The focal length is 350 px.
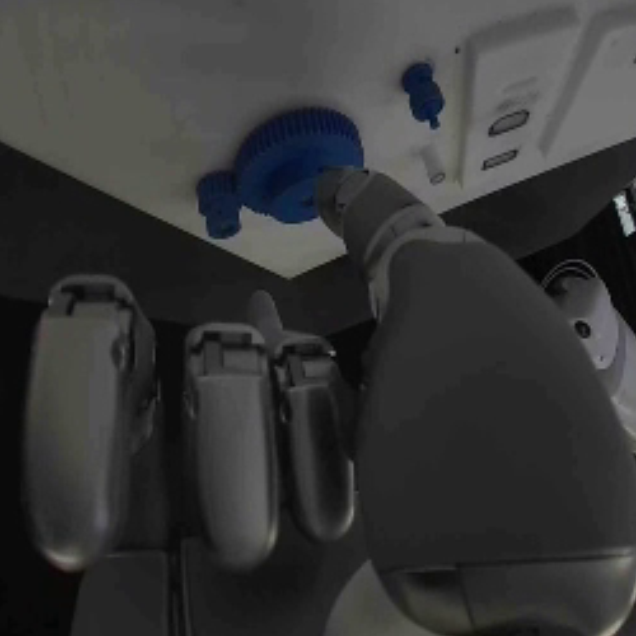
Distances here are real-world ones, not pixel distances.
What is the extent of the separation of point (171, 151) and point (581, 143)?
10.72 inches

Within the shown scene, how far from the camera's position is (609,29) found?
0.303ft

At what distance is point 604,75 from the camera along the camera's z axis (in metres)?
0.12

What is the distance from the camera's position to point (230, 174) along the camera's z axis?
14.8 cm

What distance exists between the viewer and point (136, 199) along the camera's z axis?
0.14 metres

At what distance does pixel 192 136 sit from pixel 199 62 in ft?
0.10

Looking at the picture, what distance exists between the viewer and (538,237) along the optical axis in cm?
48.0

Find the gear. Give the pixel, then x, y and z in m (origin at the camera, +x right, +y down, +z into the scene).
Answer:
(281,166), at (-0.016, -0.050, 0.135)

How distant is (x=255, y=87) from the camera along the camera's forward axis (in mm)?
111

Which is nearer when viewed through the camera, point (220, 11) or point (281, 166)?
point (220, 11)

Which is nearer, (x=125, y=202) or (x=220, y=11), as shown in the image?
(x=220, y=11)

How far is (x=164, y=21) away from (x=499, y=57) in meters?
0.12

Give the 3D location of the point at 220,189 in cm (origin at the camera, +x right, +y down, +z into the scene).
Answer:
(-4.4, -4.5, 14.4)

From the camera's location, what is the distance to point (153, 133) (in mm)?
114

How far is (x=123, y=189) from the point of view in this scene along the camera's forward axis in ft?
0.44

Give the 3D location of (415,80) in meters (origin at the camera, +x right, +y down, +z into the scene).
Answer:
(0.038, -0.076, 0.118)

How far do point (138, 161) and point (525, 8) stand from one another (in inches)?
6.35

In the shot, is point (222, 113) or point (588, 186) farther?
point (588, 186)
